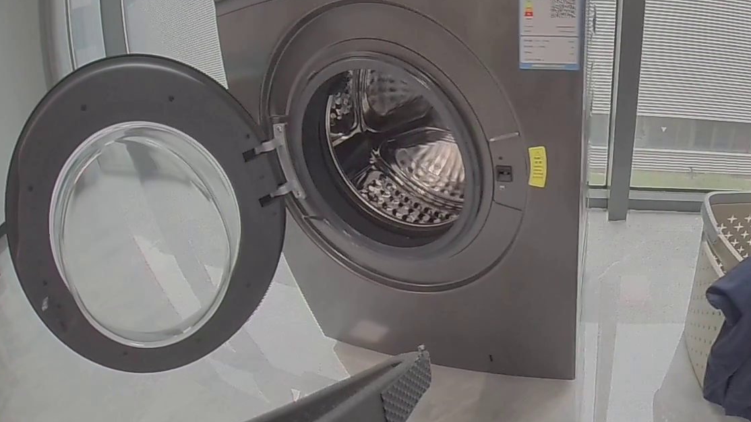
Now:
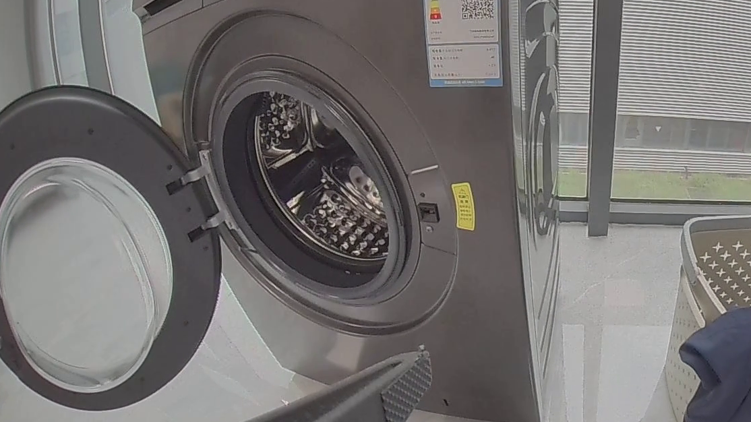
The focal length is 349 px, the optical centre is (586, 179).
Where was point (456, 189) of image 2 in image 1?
[533, 151]
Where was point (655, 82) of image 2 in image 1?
[663, 82]
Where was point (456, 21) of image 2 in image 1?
[545, 18]
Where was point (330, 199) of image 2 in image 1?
[378, 179]
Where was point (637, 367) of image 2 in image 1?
[658, 332]
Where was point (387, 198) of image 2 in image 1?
[468, 161]
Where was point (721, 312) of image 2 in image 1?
[739, 260]
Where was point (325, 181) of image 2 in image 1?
[373, 163]
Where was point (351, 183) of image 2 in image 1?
[397, 165]
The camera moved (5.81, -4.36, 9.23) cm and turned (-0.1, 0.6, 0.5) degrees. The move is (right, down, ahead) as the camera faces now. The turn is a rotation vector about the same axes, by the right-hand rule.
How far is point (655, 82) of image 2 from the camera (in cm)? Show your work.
In image 1: (663, 82)
Lens distortion: small
Corrected for the turn = (663, 82) rotated by (0.1, -0.6, -0.5) degrees = (658, 81)
Shift in x = 658 - 655 = 3 px, too small to triangulate
Estimated depth ~ 108.2 cm
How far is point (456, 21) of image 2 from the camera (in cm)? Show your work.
In image 1: (545, 18)
Lens distortion: too large to triangulate
Estimated depth ~ 26.7 cm
